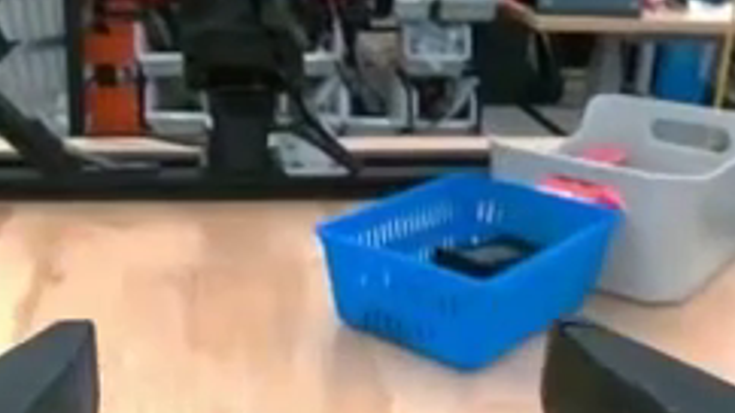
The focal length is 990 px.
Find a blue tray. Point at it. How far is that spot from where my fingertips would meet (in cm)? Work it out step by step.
Where the fingertips would meet: at (318, 356), depth ≈ 10.9 cm
Blue tray: at (457, 317), depth ≈ 49.0 cm
Forward = object depth - fingertip depth = 49.0 - 10.9 = 38.1 cm
Right of the fingertips ≈ 10.6 cm
Down from the fingertips ≈ 4.5 cm
Distance = √(forward² + right² + down²) = √(38.1² + 10.6² + 4.5²) = 39.8 cm
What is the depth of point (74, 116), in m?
2.91
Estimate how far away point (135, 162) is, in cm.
78.6
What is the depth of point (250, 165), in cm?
76.4
